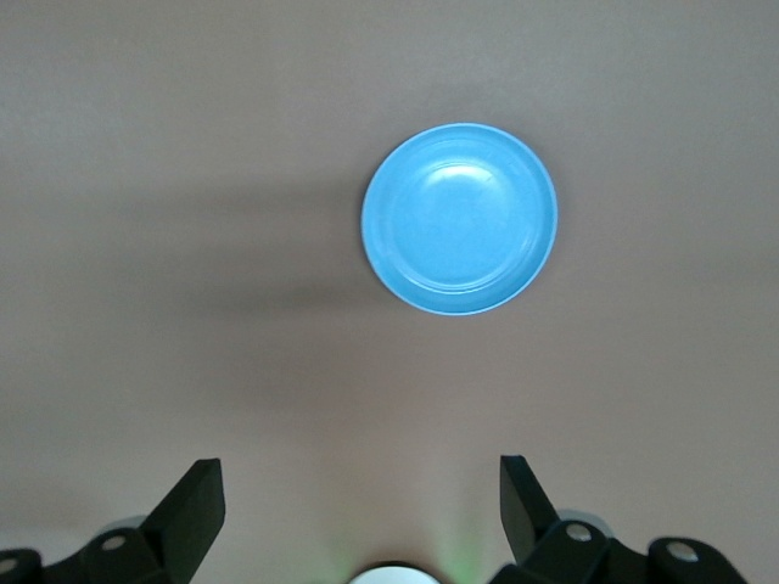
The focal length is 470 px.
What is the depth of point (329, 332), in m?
0.54
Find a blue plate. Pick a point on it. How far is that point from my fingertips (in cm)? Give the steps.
Where the fingertips would meet: pixel (361, 465), depth ≈ 16.4 cm
Blue plate: pixel (461, 219), depth ≈ 49.3 cm
Forward = object depth − fingertip depth = 49.3 − 16.4 = 32.9 cm
Right of the fingertips ≈ 8.3 cm
Down from the fingertips ≈ -13.7 cm
Distance = √(forward² + right² + down²) = √(32.9² + 8.3² + (-13.7)²) = 36.6 cm
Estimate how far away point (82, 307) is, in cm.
54.0
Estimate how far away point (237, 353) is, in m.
0.56
